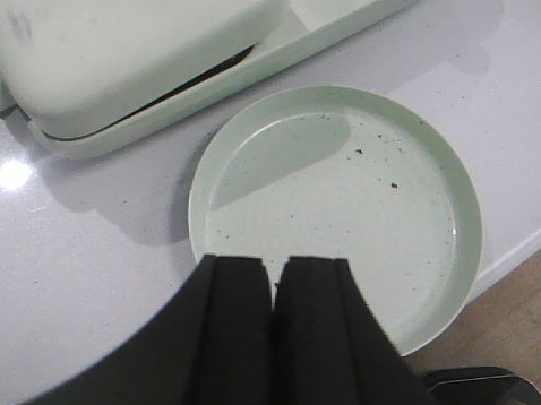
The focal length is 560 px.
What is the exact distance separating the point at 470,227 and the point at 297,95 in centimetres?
14.3

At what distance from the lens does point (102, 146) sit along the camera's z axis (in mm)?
330

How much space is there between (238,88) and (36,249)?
16.1cm

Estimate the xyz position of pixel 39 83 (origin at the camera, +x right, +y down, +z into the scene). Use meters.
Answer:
(-0.117, -0.060, 0.282)

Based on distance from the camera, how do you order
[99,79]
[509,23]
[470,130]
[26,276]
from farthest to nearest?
[509,23] → [470,130] → [26,276] → [99,79]

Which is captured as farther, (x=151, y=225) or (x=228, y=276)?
(x=151, y=225)

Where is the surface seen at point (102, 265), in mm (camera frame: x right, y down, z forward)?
(-103, 38, 348)

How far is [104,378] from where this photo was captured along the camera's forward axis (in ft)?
0.239

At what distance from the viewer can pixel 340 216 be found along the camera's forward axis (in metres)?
0.365

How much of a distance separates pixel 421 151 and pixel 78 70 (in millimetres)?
228

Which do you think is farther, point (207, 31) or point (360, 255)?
point (360, 255)

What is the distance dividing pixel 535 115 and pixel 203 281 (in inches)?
14.89

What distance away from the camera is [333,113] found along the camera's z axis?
1.280ft

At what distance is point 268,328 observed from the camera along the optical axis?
3.61 inches

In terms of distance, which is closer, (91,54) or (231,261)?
(231,261)

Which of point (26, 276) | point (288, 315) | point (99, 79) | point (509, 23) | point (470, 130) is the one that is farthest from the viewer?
point (509, 23)

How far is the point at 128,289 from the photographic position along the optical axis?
1.130 feet

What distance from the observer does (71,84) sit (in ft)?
0.929

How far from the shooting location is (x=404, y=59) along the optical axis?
1.375 feet

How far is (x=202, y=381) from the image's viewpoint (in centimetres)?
7.8

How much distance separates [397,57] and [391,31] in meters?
0.024

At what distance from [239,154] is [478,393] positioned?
833 mm

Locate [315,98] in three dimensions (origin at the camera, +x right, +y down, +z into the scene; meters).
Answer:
(0.031, -0.072, 0.385)
